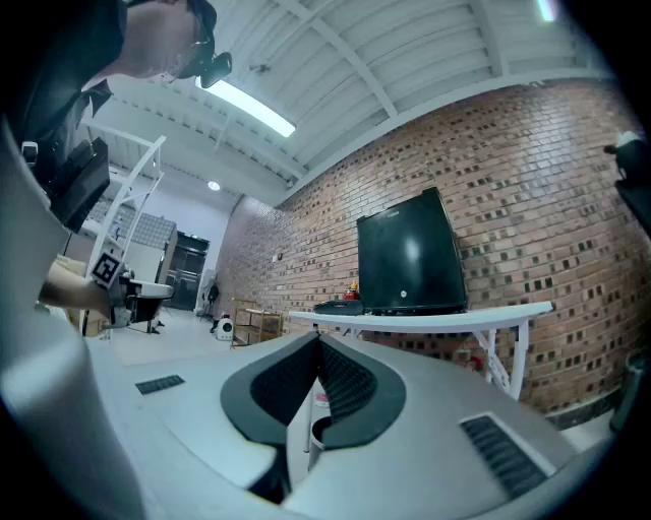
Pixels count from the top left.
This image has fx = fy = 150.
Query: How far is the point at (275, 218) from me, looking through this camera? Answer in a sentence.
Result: Relative to the camera, the point at (275, 218) sits at a depth of 2.42 m.
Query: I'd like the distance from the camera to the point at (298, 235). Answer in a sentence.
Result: Along the camera's viewing axis, the point at (298, 235) is 1.82 m out.
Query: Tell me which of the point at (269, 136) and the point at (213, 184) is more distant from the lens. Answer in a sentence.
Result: For the point at (269, 136) versus the point at (213, 184), the deeper object is the point at (213, 184).
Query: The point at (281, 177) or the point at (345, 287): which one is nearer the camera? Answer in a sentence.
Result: Looking at the point at (281, 177) and the point at (345, 287), what sits nearer the lens is the point at (345, 287).
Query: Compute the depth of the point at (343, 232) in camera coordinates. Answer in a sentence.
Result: The distance between the lens and the point at (343, 232) is 1.33 m.
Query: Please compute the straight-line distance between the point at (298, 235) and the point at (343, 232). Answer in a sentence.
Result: The Euclidean distance from the point at (298, 235) to the point at (343, 232) measures 0.68 m.
